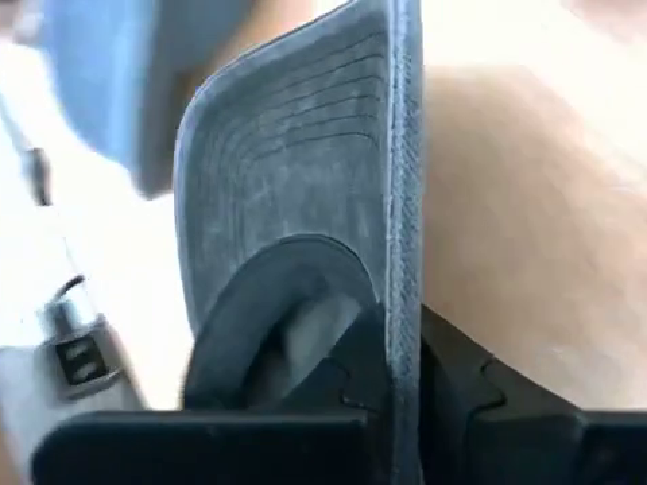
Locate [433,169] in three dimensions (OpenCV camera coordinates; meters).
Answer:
(0.048, -0.032, 0.188)

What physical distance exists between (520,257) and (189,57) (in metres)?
0.20

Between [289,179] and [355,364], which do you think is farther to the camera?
[289,179]

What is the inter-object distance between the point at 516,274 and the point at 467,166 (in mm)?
49

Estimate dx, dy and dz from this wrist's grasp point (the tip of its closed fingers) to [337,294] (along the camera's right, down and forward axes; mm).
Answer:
(-12, -1, 45)

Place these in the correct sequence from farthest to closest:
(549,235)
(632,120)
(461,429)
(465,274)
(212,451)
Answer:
(465,274) > (549,235) > (632,120) > (461,429) > (212,451)

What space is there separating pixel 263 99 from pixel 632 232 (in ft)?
0.44

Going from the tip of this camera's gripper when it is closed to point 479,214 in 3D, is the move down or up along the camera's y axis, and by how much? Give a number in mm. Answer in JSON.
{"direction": "up", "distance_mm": 31}

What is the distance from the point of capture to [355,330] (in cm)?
8.6

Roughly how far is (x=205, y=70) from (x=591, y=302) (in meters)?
0.22

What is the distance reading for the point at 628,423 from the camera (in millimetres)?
33

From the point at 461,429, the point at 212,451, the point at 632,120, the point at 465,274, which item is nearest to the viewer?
the point at 212,451

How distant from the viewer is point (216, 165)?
17.2 cm

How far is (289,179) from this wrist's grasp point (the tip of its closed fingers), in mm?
72

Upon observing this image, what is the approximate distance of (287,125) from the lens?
153 mm

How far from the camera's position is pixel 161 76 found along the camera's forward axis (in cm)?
23.8

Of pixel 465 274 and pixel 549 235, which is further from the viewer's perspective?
pixel 465 274

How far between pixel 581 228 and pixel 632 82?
0.05 m

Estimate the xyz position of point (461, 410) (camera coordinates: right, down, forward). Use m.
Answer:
(0.020, 0.024, 0.060)

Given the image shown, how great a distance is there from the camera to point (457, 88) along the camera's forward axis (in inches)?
6.99

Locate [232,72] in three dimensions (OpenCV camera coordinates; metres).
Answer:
(-0.032, -0.060, 0.155)

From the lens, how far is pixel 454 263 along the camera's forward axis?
0.19 meters

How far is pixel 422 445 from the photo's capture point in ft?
0.26

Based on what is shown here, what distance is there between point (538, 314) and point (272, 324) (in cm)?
10.3

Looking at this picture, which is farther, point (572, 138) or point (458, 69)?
point (458, 69)

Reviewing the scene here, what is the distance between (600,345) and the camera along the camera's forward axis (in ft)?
0.50

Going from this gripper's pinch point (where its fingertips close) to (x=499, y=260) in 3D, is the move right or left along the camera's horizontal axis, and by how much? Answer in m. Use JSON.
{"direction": "right", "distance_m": 0.055}
